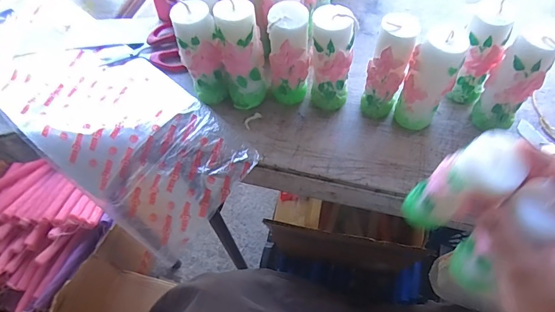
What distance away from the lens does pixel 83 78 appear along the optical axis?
473 millimetres

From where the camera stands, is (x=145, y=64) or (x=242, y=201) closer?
(x=145, y=64)

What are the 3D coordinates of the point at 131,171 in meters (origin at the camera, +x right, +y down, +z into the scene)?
(-0.152, 0.017, 0.413)

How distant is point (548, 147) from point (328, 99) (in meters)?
0.230

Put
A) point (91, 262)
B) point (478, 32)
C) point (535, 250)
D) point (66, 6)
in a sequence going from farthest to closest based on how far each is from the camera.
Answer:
point (91, 262)
point (66, 6)
point (478, 32)
point (535, 250)

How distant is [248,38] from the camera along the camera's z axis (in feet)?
1.197

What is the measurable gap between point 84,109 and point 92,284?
487 millimetres

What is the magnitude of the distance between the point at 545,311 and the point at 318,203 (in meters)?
0.396

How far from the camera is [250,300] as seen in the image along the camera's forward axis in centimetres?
49.9

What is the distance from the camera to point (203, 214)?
39.4 cm

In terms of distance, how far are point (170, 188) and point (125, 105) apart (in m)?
0.110

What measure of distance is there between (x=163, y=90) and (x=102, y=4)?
0.218m

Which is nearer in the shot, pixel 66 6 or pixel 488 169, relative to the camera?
pixel 488 169

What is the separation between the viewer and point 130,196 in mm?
409

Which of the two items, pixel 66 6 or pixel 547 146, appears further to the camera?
pixel 66 6

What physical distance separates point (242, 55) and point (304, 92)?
3.45 inches

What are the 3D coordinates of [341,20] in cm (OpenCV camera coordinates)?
(5.9, -12.1, 34.3)

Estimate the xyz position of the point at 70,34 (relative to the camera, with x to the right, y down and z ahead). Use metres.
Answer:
(-0.263, -0.154, 0.519)

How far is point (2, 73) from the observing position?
0.482m

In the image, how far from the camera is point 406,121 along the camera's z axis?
15.34 inches

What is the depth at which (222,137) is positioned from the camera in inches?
16.09

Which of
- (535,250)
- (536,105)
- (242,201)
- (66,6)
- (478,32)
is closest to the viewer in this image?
(535,250)

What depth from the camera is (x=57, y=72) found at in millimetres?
482
